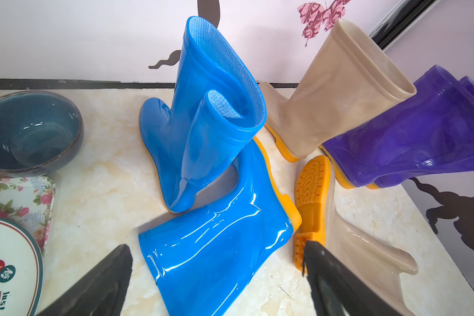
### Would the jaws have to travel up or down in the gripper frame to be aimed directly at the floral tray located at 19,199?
Down.

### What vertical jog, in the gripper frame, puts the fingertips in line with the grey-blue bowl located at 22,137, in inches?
Down by 1.6 inches.

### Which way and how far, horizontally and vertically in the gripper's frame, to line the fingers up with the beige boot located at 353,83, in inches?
Right by 9.0 inches, up by 1.5 inches.

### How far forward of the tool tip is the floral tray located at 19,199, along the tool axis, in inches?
Approximately 6.6 inches.

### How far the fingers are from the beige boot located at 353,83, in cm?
Approximately 34.8 centimetres.

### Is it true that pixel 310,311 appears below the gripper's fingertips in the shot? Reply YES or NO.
YES.

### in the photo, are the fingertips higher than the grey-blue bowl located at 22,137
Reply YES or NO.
NO.

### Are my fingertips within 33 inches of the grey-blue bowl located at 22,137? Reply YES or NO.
YES.

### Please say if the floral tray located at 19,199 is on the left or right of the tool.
Left.

